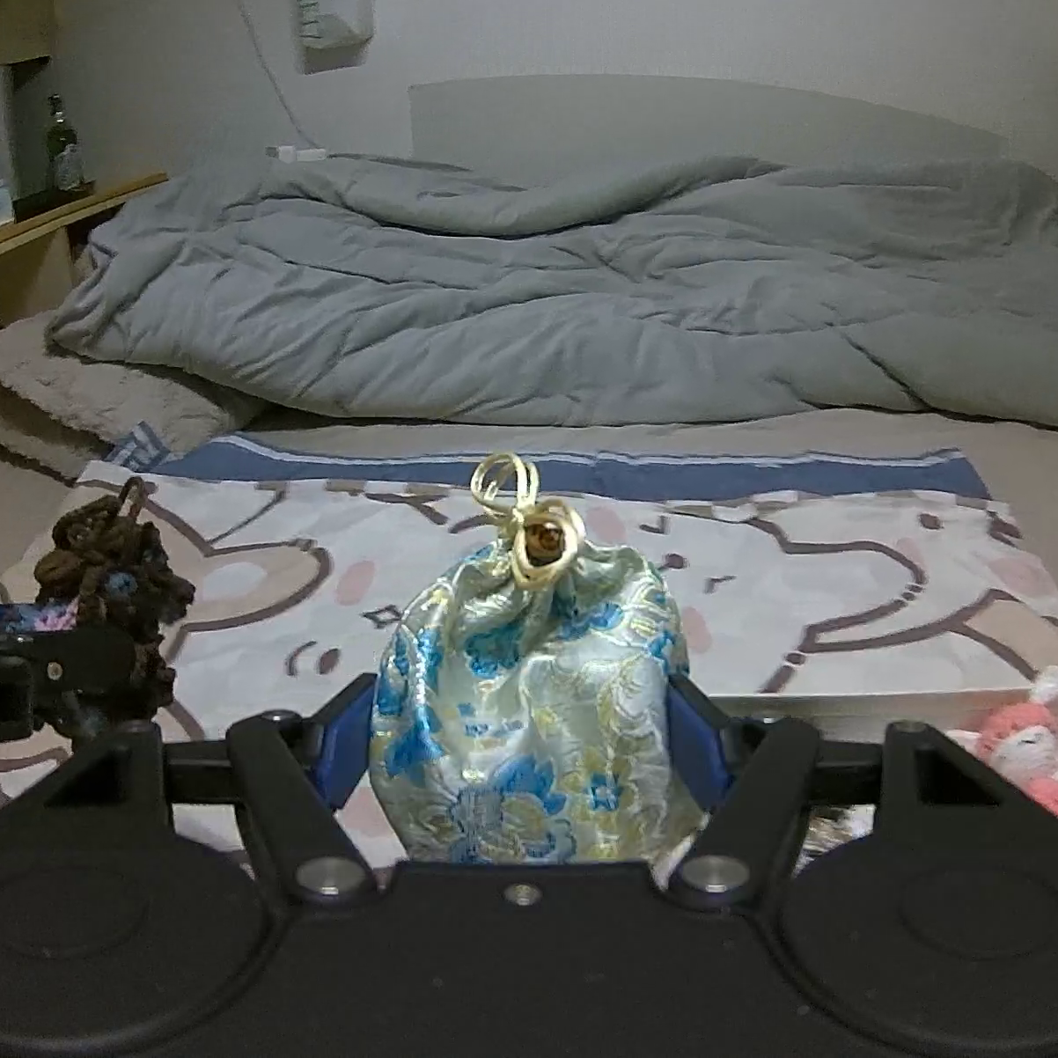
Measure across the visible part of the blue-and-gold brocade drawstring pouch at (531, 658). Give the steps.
Physical size: about 6.2 cm
Edges: (380, 664), (685, 652)
Size in the image = sqrt((685 - 380)^2 + (664 - 652)^2) = 305 px
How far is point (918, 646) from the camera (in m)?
0.401
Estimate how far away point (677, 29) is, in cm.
88.8
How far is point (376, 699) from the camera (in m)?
0.122
